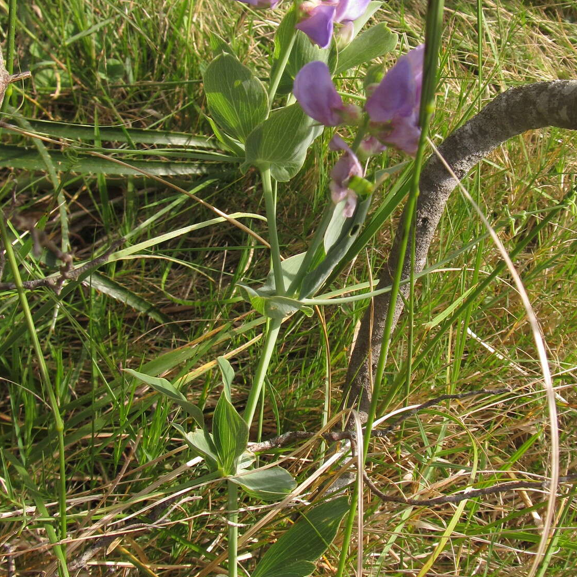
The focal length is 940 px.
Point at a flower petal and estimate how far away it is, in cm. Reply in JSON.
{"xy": [318, 94], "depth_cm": 23.8}
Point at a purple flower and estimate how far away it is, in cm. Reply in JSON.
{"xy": [398, 103], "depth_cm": 23.7}
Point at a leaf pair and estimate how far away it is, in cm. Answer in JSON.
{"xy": [223, 438], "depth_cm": 28.4}
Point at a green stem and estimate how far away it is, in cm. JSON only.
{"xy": [254, 397], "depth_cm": 29.1}
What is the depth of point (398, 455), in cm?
37.4
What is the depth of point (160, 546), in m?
0.355
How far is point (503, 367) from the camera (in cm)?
39.1
